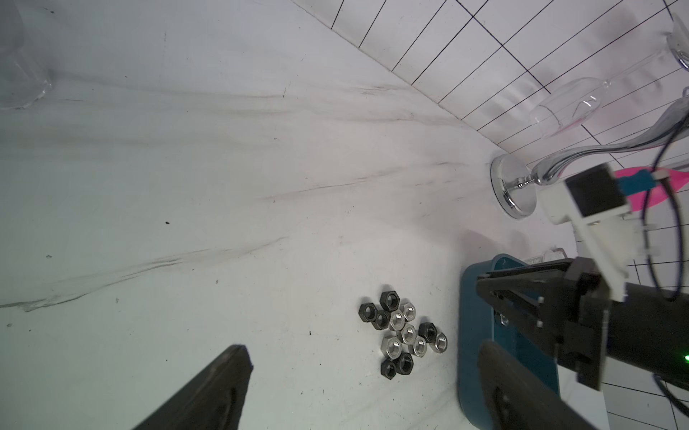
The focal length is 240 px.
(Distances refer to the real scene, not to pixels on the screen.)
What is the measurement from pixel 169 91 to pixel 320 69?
0.680 ft

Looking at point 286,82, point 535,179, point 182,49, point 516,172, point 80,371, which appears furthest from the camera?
point 516,172

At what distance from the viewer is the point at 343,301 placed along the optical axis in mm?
303

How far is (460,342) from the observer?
37.4 cm

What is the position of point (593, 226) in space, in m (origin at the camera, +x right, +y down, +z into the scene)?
(0.184, 0.008, 0.185)

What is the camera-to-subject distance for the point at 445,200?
449 mm

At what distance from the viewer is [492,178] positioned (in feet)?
1.771

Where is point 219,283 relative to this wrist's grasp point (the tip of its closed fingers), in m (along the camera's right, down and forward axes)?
(-0.134, 0.013, 0.145)

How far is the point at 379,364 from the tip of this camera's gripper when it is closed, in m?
0.249

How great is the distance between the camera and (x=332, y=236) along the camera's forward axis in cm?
31.7

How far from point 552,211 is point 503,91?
1.291ft

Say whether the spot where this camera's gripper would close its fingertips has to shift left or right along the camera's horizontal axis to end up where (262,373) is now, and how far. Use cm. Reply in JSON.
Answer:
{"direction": "left", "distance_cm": 9.1}

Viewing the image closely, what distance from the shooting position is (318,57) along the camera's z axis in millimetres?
379

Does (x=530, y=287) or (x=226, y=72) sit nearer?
(x=530, y=287)

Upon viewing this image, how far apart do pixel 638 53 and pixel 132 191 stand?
736 millimetres

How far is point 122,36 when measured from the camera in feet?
0.824

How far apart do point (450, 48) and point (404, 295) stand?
40.8 cm

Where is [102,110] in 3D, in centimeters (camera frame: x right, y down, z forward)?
(-23.7, -9.3, 22.8)

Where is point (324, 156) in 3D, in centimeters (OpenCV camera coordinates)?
(-4.0, -7.9, 34.1)

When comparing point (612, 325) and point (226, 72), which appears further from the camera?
point (226, 72)

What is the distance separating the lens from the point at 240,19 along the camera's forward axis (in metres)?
0.327

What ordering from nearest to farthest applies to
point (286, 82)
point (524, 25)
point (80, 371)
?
1. point (80, 371)
2. point (286, 82)
3. point (524, 25)

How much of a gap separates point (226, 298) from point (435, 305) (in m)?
0.293

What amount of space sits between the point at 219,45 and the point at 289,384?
1.252 ft

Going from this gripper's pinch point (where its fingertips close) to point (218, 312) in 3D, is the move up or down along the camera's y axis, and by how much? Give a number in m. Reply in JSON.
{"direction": "down", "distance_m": 0.038}

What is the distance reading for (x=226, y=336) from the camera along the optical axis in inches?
9.20

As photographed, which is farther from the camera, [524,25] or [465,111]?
[465,111]
